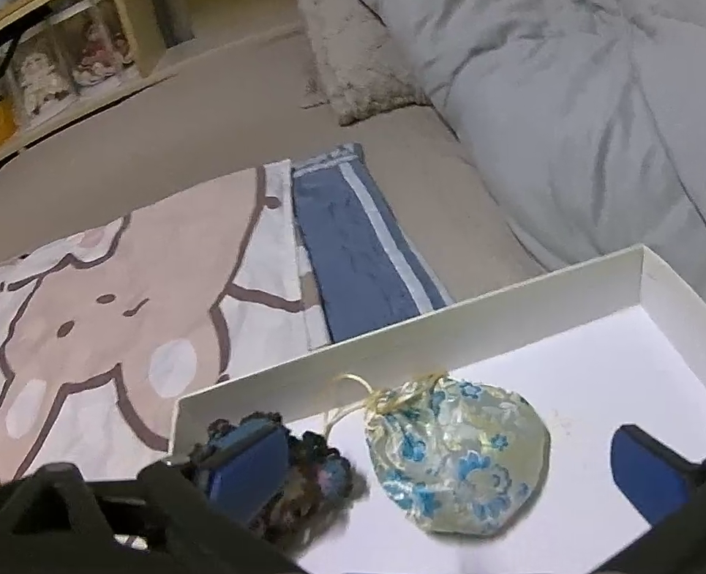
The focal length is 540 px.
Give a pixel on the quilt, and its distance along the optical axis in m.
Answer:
(699, 45), 0.306 m

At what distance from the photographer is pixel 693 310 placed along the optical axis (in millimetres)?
257

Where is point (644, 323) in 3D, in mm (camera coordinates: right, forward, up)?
(183, 308, -23)

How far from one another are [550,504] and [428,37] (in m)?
0.47

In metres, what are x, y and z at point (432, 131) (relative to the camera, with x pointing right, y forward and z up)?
(0.088, 0.612, 0.181)

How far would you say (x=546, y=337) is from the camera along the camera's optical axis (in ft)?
1.06

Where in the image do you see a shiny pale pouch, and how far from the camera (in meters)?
[464,470], 0.240 meters

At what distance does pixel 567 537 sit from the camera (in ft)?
0.75

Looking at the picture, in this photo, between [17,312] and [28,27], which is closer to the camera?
[17,312]

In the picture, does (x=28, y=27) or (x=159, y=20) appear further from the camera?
(x=159, y=20)

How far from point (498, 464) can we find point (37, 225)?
0.71 meters

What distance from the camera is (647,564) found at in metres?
0.05

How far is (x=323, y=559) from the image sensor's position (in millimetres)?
257

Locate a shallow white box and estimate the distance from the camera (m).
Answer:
(699, 302), 0.250 m

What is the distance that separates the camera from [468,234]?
452 millimetres

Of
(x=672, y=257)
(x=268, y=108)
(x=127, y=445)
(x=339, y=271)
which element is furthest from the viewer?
(x=268, y=108)

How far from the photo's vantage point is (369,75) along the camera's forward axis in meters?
0.66

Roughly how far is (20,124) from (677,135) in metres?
1.24

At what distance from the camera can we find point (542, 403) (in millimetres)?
289

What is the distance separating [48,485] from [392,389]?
232 millimetres
